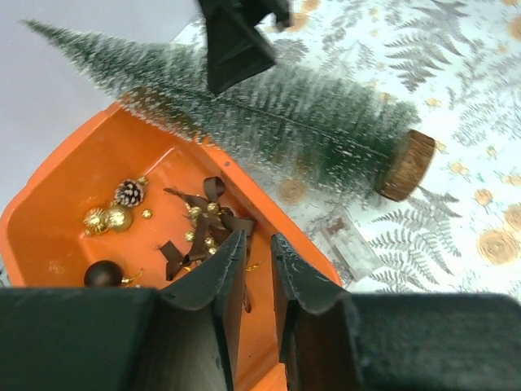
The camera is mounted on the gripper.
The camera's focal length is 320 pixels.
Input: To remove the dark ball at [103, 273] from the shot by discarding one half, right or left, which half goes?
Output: left
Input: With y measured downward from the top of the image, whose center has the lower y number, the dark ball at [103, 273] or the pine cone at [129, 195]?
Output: the pine cone
